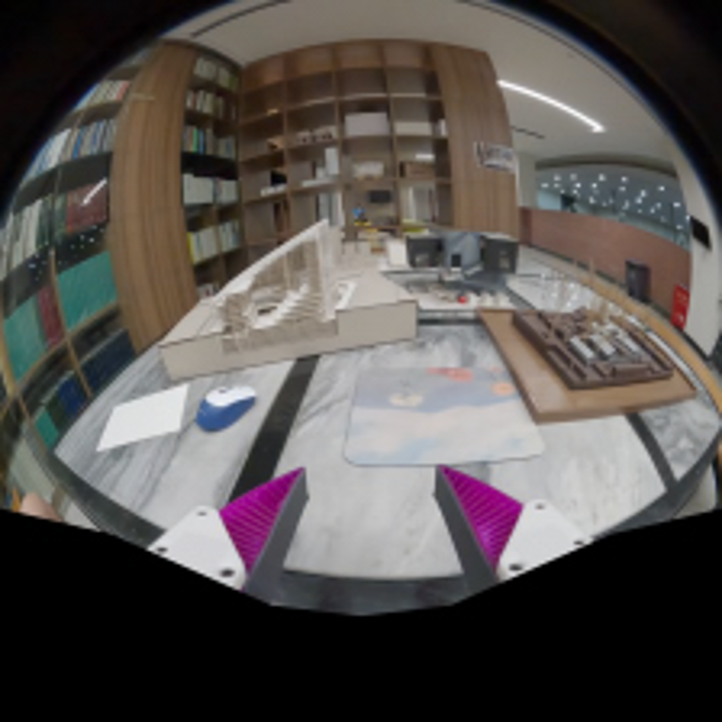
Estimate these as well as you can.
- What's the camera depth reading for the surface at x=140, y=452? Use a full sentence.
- Looking through the camera, the surface at x=140, y=452 is about 0.32 m away.
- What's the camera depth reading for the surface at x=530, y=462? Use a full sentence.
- Looking through the camera, the surface at x=530, y=462 is about 0.28 m away.
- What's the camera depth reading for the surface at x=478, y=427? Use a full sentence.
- Looking through the camera, the surface at x=478, y=427 is about 0.34 m away.
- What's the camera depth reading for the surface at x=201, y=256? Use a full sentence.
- Looking through the camera, the surface at x=201, y=256 is about 1.94 m away.
